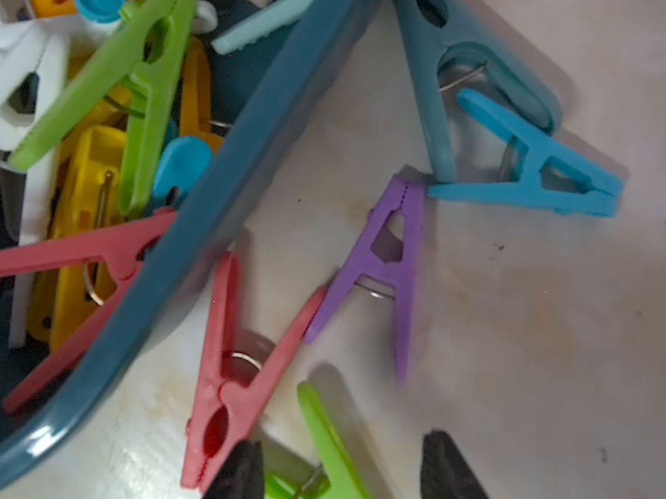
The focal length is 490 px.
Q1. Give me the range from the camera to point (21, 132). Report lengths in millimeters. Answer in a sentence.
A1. Point (21, 132) lies at roughly 116 millimeters from the camera.

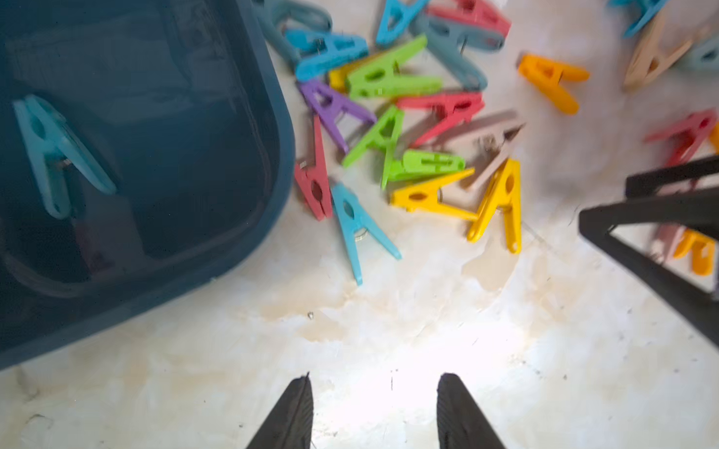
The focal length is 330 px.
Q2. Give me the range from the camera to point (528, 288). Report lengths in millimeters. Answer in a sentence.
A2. Point (528, 288) lies at roughly 217 millimeters from the camera.

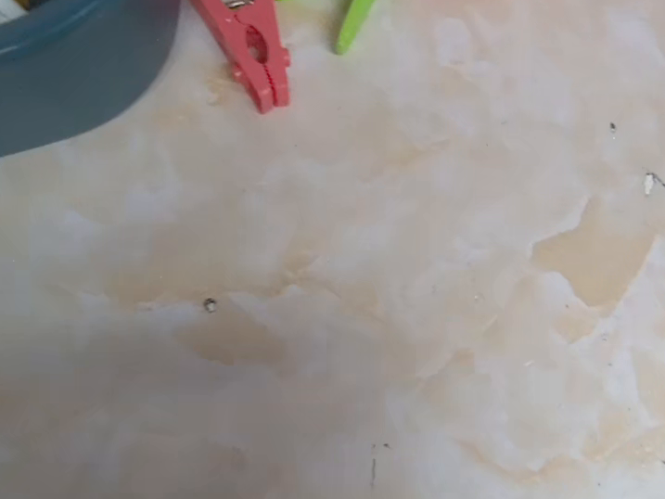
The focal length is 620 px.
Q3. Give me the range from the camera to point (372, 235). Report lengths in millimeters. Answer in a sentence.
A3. Point (372, 235) lies at roughly 186 millimeters from the camera.

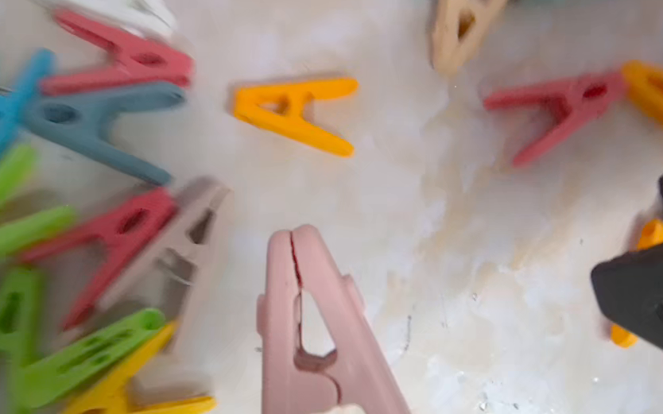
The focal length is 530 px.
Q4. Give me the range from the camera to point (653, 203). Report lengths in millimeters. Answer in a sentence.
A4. Point (653, 203) lies at roughly 232 millimeters from the camera.

